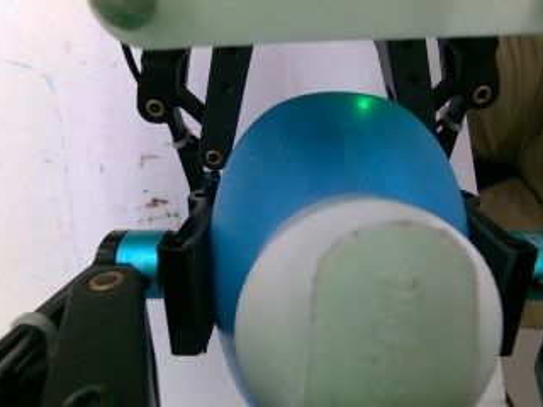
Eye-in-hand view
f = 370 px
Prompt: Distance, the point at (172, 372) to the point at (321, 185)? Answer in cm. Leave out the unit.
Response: 24.5

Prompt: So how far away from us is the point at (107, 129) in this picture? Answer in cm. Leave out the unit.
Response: 27.3

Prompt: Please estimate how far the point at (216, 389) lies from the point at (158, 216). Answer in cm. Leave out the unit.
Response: 13.2

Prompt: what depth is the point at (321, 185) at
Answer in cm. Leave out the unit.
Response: 7.6

